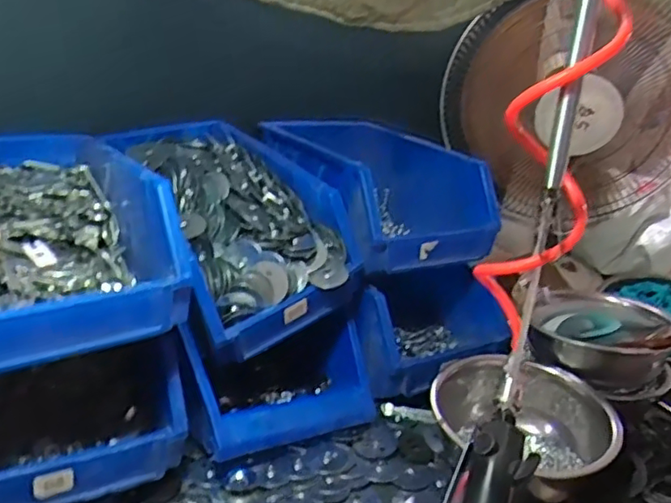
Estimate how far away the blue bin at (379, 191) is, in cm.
85.0
